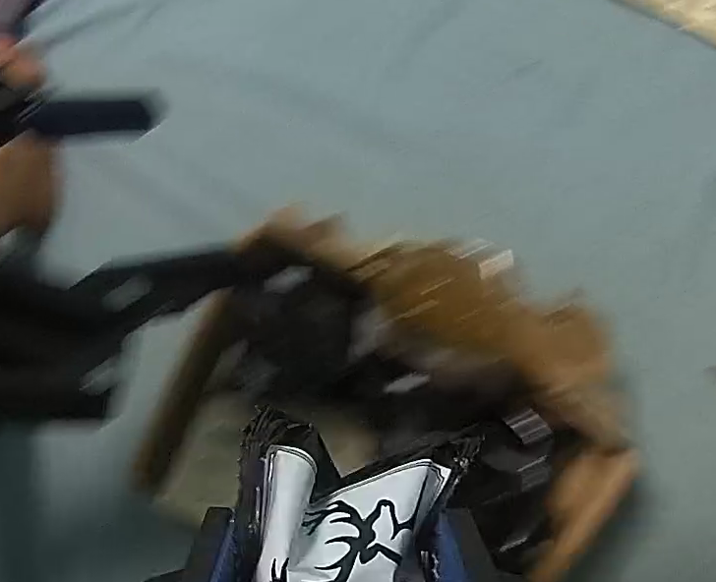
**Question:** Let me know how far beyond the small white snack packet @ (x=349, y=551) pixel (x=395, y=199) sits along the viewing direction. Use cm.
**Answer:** With the small white snack packet @ (x=349, y=551) set to zero depth, pixel (x=395, y=199) sits at 19.8 cm.

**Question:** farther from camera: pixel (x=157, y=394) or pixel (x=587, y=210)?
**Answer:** Between pixel (x=587, y=210) and pixel (x=157, y=394), the one that lies farther from the camera is pixel (x=157, y=394).

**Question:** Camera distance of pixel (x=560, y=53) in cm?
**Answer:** The distance from the camera to pixel (x=560, y=53) is 28.6 cm.

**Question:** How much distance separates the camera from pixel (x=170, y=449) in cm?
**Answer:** The range from the camera to pixel (x=170, y=449) is 25.2 cm.

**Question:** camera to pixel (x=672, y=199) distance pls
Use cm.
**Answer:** Pixel (x=672, y=199) is at a depth of 24.1 cm.

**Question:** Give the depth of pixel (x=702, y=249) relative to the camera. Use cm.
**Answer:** The z-distance from the camera to pixel (x=702, y=249) is 23.0 cm.

